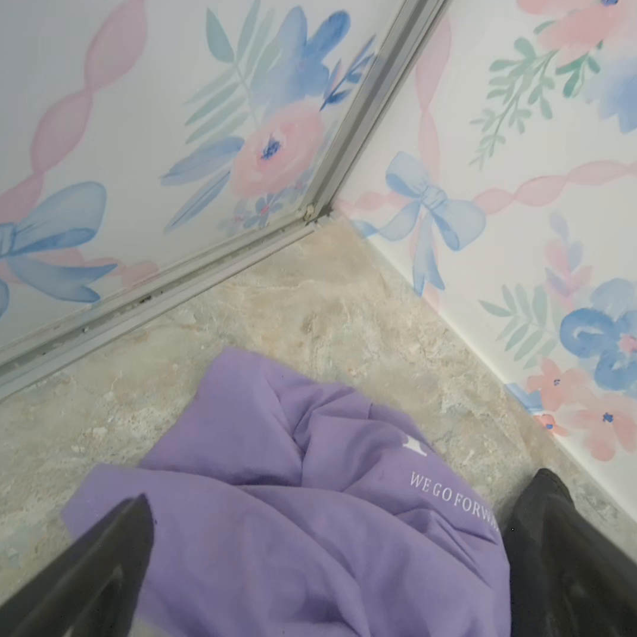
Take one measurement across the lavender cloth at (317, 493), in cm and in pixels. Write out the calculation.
True span ≈ 28.9 cm
Endpoints: (76, 493), (474, 493)
Apparent span = 474 − 76 = 398 px
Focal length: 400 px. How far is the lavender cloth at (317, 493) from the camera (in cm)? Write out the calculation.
Distance from the camera = focal length × true span ÷ apparent span = 400 × 28.9 ÷ 398 = 29.0 cm
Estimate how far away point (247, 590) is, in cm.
22.6
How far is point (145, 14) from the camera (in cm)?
21.4
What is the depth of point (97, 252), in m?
0.329
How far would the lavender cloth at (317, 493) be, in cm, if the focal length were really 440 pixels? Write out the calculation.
Distance from the camera = focal length × true span ÷ apparent span = 440 × 28.9 ÷ 398 = 31.9 cm
